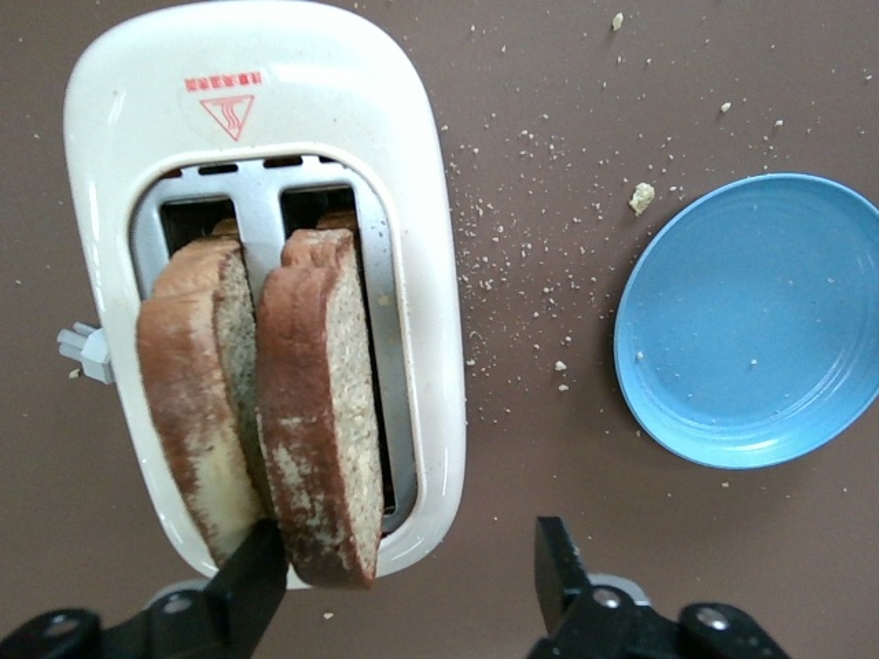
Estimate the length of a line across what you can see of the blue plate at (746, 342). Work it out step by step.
True size: about 19.4 cm
Opposite edges: (746, 180), (746, 467)
Size in pixels = 467 - 180 = 287 px
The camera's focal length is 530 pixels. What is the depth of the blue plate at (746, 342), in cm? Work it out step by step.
Depth = focal length * true size / size in pixels = 530 * 19.4 / 287 = 35.8 cm
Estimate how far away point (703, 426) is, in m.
0.377
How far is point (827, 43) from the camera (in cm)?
32.5
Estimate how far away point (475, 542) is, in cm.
40.0
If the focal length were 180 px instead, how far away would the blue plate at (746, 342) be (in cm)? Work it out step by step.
Depth = focal length * true size / size in pixels = 180 * 19.4 / 287 = 12.2 cm
